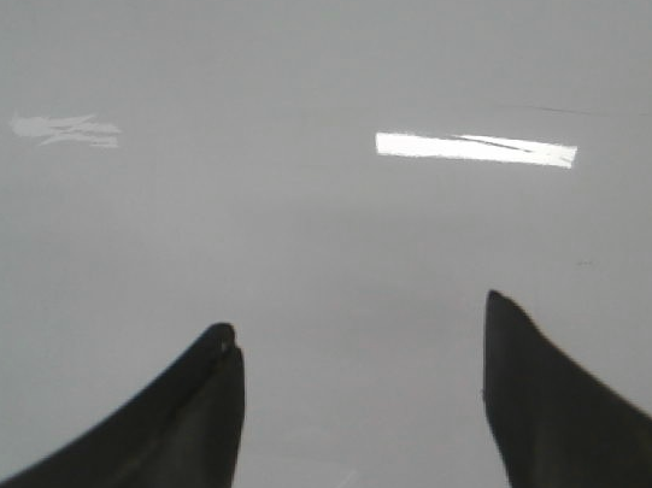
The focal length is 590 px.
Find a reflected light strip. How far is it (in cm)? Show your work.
Location: (477, 147)
Edge pixels: (376, 141), (574, 155)
Apparent span = sqrt((574 - 376)**2 + (155 - 141)**2) = 198 px
True span ~ 12.9 cm
Distance from the camera = focal length * true span / apparent span = 590 * 12.9 / 198 = 38.4 cm
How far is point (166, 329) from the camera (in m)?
0.422
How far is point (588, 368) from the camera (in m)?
0.384
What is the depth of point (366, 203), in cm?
40.1
